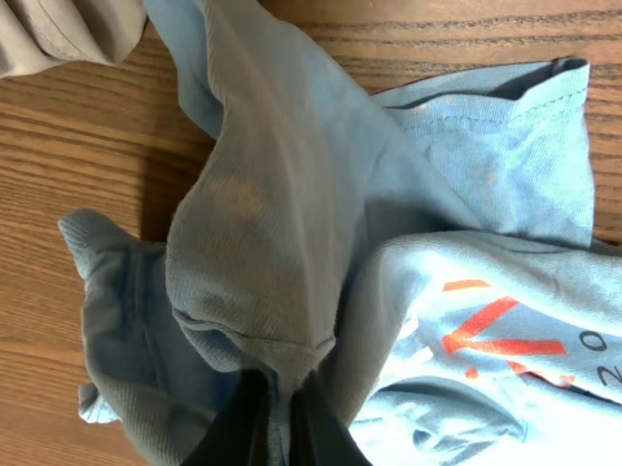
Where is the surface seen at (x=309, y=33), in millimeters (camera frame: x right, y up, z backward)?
(-1, 73, -154)

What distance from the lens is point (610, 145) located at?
0.17 meters

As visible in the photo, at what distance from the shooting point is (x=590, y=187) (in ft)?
0.57

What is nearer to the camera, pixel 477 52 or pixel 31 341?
pixel 477 52

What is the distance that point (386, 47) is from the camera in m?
0.15

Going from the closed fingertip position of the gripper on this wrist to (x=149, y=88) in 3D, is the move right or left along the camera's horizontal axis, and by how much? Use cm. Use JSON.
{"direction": "left", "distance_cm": 5.9}

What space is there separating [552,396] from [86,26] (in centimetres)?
26.0

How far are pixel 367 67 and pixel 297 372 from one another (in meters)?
0.12

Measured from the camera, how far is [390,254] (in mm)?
172

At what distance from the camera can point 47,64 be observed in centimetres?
14.6

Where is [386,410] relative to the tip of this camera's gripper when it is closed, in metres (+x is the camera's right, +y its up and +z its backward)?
(0.047, -0.060, -0.129)

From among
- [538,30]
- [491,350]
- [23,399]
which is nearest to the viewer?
[538,30]

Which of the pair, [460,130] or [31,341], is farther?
[31,341]

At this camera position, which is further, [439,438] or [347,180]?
[439,438]

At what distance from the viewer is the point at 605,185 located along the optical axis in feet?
0.58

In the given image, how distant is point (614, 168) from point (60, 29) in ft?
0.69

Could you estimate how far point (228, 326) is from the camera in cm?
9.0

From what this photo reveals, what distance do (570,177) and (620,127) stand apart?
0.02 m

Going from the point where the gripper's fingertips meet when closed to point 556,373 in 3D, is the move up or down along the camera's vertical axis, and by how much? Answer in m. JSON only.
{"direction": "down", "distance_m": 0.032}

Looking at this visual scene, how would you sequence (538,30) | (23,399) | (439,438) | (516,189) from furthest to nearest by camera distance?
(23,399) > (439,438) > (516,189) > (538,30)

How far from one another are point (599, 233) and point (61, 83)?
0.781 feet

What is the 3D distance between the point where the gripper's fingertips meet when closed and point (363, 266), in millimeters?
86

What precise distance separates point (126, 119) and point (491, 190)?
156 mm

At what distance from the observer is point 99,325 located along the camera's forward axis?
6.14 inches

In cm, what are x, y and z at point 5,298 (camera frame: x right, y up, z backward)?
(-18.6, -4.0, -24.2)

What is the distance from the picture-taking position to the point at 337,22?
0.15m

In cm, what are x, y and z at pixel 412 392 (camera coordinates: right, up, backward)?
(5.2, -8.3, -22.3)
